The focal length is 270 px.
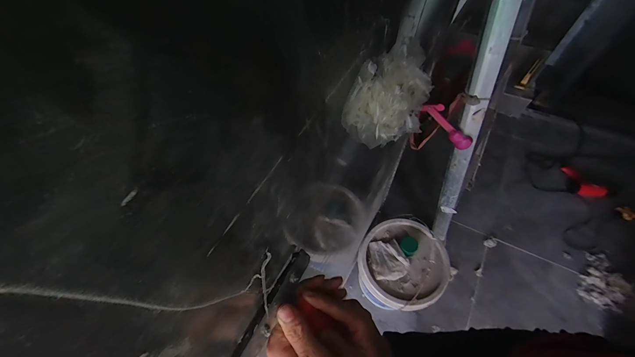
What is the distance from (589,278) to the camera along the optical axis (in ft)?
4.28

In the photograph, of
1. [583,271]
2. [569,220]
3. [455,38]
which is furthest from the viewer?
[569,220]

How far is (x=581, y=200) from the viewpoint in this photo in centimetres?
151.1

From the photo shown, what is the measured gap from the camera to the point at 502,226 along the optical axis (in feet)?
5.10

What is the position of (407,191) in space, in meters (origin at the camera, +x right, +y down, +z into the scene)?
(0.586, 0.087, 1.760)

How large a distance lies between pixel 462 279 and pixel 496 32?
1238mm

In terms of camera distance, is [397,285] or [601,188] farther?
[601,188]

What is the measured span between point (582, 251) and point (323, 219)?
53.40 inches

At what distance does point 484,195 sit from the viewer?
1.66 meters

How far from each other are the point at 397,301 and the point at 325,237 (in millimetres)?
379

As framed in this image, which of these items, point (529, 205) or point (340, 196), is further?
point (529, 205)

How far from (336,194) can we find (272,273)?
101.2cm

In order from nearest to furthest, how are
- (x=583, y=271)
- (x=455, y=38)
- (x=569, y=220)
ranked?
(x=455, y=38), (x=583, y=271), (x=569, y=220)

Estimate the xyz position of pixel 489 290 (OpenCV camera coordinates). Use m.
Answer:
(0.887, 0.580, 1.389)

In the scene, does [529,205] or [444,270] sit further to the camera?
[529,205]

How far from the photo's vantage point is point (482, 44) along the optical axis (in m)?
0.70

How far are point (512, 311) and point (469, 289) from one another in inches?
7.82

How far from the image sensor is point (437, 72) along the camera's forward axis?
88.9 centimetres

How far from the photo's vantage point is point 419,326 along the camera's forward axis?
134.2cm

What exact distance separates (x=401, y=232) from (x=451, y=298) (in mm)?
527

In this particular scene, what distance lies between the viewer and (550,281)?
1.35 metres

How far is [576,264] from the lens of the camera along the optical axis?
1.35m

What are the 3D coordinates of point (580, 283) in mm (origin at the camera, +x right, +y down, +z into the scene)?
(1272, 510, 1304)
